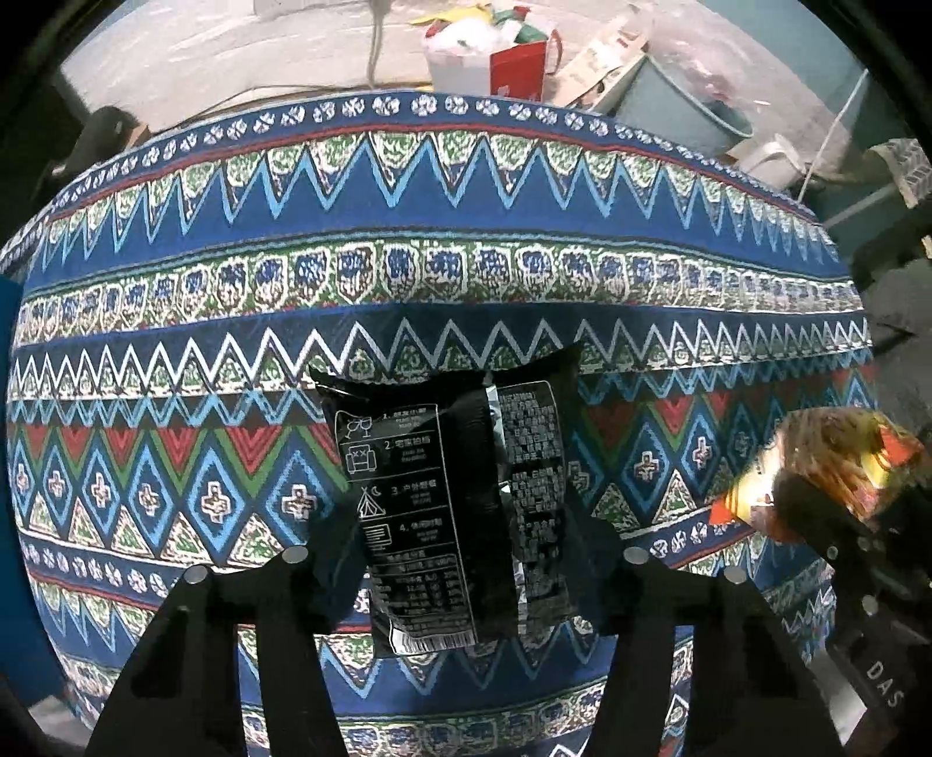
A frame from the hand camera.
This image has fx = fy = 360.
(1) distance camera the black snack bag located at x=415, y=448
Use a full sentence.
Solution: The black snack bag located at x=415, y=448 sits 9.8 centimeters from the camera.
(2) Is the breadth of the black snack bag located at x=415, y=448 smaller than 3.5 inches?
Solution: Yep.
